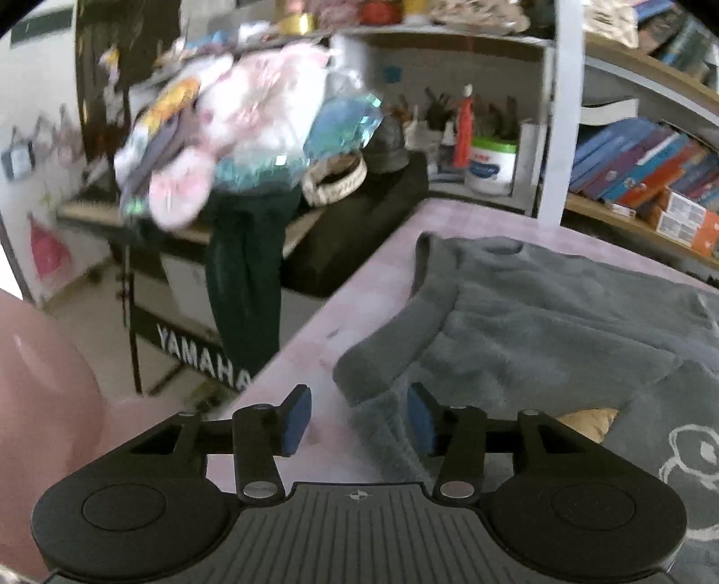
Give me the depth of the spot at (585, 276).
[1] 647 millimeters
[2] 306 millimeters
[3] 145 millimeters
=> [2] 306 millimeters
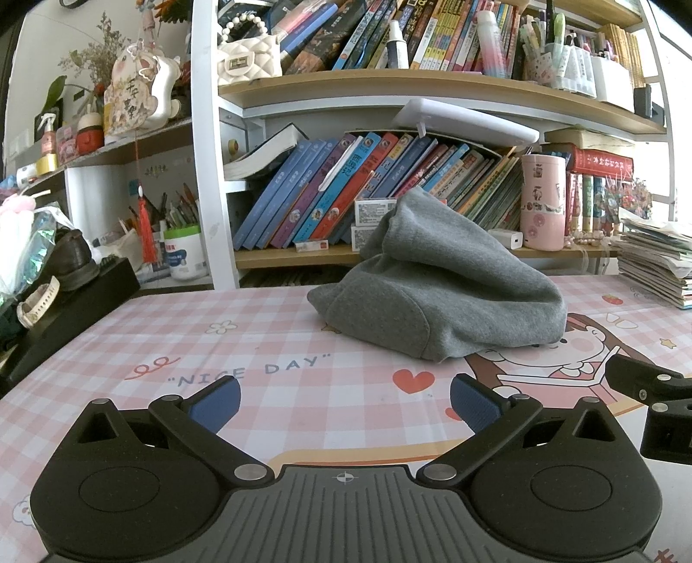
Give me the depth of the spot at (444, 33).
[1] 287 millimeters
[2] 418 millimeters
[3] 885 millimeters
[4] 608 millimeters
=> [2] 418 millimeters
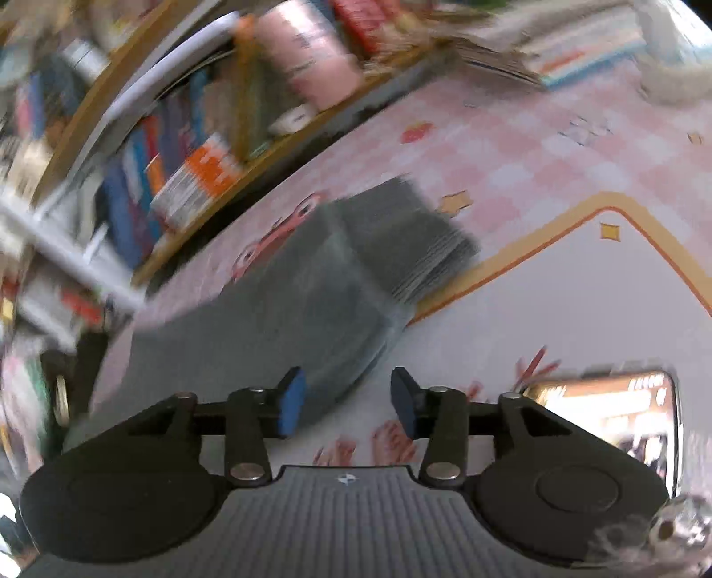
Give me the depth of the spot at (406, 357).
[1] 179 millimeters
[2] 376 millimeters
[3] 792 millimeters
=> [1] 179 millimeters
